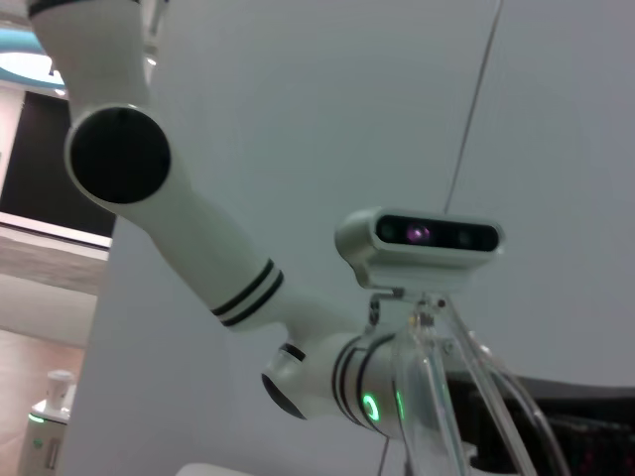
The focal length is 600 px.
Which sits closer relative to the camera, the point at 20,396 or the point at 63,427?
the point at 63,427

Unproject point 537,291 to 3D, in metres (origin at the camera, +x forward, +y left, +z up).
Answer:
(0.695, -0.245, -0.059)

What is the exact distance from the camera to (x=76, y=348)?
3250 millimetres

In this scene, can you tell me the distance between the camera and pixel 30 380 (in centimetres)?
272.4

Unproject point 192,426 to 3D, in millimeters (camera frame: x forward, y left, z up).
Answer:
(714, 155, -221)

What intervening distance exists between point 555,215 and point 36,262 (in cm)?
460.7

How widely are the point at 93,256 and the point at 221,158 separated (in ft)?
16.159

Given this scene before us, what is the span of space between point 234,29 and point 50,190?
198.68 inches

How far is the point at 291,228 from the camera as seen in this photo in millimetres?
706

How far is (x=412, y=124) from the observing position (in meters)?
0.698

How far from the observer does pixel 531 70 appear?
2.267 ft

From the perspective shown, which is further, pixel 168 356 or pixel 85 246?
pixel 85 246

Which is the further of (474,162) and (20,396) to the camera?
(20,396)

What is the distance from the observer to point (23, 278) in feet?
13.531

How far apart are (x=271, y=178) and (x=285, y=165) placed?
0.91 inches

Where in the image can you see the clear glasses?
(442, 397)

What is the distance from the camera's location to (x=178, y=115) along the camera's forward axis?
2.334 feet

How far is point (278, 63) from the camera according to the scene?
704mm
